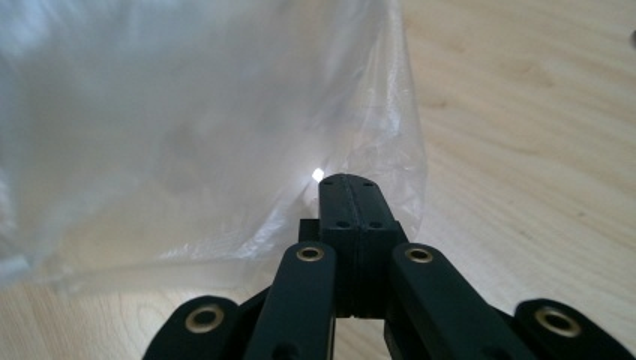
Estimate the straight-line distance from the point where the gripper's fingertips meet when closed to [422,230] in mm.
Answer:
89

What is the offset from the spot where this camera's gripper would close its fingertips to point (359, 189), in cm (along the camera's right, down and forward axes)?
(0.6, -0.3, 0.7)

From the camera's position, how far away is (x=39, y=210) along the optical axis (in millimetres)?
216

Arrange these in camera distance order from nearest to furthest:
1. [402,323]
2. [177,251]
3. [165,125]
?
[402,323]
[177,251]
[165,125]

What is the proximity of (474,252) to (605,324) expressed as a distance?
61 millimetres

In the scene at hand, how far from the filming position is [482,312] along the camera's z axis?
54 mm

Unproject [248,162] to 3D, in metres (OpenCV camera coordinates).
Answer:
(-0.047, -0.011, 0.220)

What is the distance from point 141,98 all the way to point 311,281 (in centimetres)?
26.0

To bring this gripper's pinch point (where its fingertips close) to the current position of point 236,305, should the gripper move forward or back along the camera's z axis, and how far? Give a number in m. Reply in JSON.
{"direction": "back", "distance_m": 0.053}

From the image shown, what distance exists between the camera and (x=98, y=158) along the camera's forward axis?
9.27 inches

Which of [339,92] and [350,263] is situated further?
[339,92]

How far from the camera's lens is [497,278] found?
165 millimetres

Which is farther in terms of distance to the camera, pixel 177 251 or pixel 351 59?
pixel 351 59

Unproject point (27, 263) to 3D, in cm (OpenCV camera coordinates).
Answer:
(-17.5, 5.1, 19.6)

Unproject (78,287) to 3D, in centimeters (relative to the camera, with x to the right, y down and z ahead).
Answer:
(-13.6, 6.2, 18.5)

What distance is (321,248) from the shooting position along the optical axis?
0.250 ft

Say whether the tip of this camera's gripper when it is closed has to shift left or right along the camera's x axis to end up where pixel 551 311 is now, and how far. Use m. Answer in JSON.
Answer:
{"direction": "right", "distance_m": 0.033}

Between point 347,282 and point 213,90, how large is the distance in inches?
8.65

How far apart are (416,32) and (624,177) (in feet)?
0.582

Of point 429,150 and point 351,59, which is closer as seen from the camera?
point 429,150

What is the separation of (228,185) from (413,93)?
14.5cm

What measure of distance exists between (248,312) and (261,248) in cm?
12.8

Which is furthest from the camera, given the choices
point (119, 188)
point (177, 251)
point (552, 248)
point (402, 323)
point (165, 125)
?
point (165, 125)

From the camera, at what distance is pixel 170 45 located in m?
0.292

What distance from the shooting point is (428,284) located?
0.206 feet

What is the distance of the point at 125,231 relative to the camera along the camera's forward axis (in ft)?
0.664

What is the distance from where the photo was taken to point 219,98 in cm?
25.2
